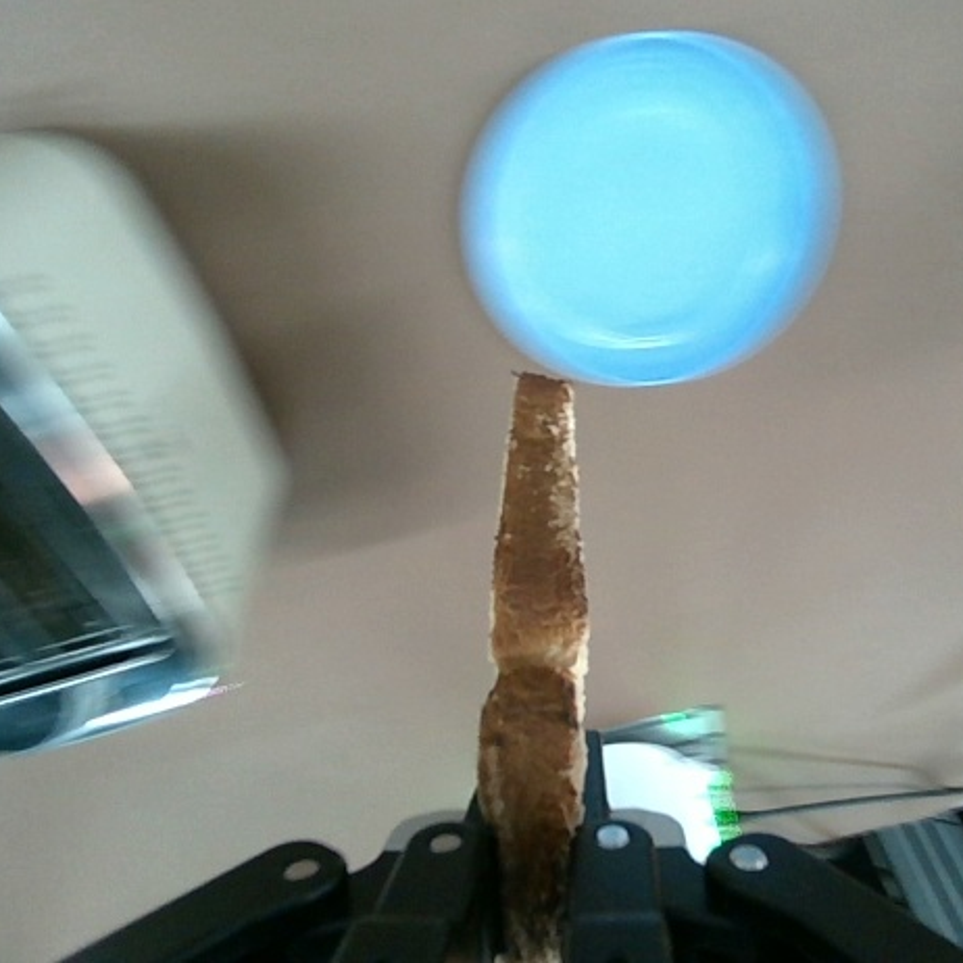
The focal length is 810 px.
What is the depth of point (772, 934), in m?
0.099
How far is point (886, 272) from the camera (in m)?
0.518
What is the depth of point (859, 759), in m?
0.795
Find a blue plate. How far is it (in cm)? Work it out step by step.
Position in the image: (651, 203)
Endpoints: (650, 34), (650, 384)
Apparent span = 384 - 34 = 350 px
Physical span ≈ 19.6 cm
Depth = focal length · physical span / apparent span = 810 · 19.6 / 350 = 45.4 cm
